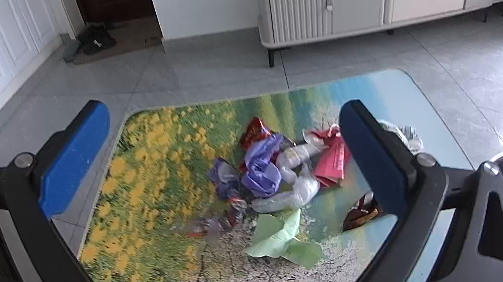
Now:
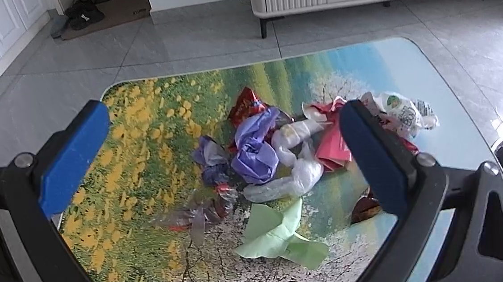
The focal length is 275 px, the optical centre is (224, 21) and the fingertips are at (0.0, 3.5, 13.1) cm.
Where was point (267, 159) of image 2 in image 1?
[272, 176]
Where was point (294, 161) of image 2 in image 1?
[295, 178]
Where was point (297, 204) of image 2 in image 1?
[296, 213]
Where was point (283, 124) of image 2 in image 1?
[286, 148]
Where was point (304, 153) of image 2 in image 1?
[303, 172]
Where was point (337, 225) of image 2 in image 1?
[331, 232]
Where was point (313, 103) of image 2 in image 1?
[313, 130]
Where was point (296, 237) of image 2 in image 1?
[295, 240]
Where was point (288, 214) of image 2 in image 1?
[288, 221]
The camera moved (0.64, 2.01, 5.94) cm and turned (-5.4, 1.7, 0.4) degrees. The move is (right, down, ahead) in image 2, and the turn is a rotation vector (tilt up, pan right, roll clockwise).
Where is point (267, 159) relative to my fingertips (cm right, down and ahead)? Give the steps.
Same point in image 1: (272, 176)
Lens distortion: too large to triangulate
Depth ≈ 25.4 cm
Right of the camera ≈ 4.3 cm
Down from the camera ≈ 14.2 cm
Offset = (right, down, depth) - fingertips = (4.3, 14.2, 25.4) - (0.0, 3.5, 13.1) = (4.3, 10.7, 12.3) cm
Between the fingers? no
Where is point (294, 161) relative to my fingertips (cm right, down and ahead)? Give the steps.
Same point in image 1: (295, 178)
Lens distortion: too large to triangulate
Depth ≈ 27.3 cm
Right of the camera ≈ 7.9 cm
Down from the camera ≈ 15.8 cm
Offset = (right, down, depth) - fingertips = (7.9, 15.8, 27.3) - (0.0, 3.5, 13.1) = (7.9, 12.3, 14.2) cm
Between the fingers? no
